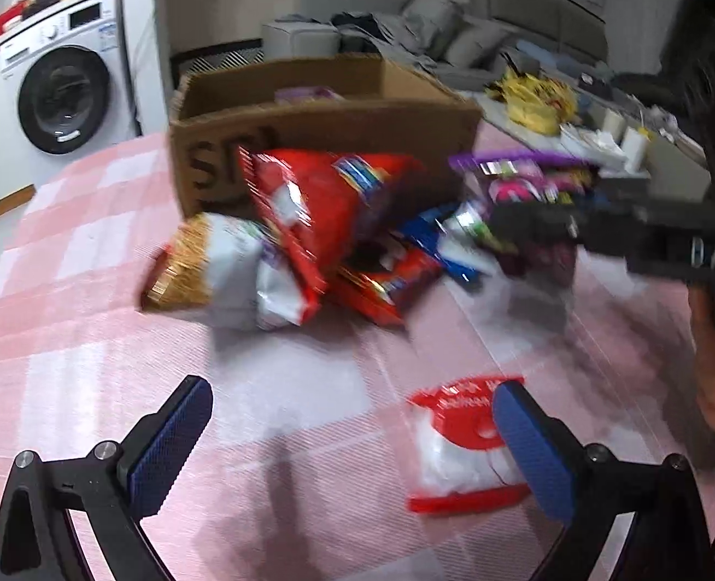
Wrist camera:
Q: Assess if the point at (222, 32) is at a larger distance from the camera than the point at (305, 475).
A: Yes
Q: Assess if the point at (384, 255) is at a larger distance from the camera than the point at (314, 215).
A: Yes
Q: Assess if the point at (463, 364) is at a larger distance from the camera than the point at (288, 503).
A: Yes
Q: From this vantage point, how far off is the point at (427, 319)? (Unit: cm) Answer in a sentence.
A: The range from the camera to the point at (427, 319) is 23.8 centimetres.
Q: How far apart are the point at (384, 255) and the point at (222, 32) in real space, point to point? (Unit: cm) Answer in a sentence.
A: Measured in 3D, the distance from the point at (384, 255) to the point at (222, 32) is 250.0 centimetres.
